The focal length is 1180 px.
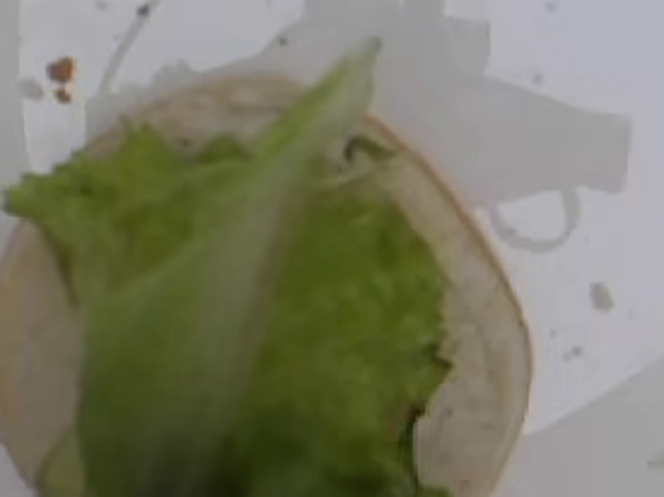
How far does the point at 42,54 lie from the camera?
192mm

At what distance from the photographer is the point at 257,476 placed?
4.55 inches

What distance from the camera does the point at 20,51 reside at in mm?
192

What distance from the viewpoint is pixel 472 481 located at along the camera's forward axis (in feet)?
0.651

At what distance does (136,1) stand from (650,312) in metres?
0.099

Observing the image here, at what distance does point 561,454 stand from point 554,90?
64 mm

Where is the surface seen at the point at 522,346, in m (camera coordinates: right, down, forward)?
(0.030, 0.016, 0.192)

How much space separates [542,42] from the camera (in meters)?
0.190

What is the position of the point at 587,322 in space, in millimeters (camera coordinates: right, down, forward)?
(42, 13, 204)

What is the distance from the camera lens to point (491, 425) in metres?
0.196

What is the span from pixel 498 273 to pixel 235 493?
0.086 m

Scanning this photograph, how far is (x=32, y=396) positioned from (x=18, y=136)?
0.045 metres

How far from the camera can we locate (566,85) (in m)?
0.192

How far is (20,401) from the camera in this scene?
7.79 inches

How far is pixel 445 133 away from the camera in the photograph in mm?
195

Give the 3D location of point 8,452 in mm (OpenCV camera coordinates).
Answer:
(-61, 38, 215)
